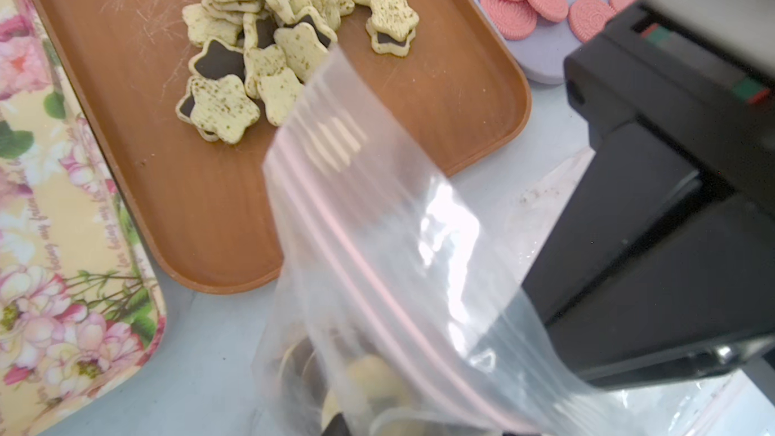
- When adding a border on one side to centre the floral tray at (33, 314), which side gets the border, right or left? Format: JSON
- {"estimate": "left"}
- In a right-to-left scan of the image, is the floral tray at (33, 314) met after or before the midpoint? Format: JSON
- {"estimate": "after"}
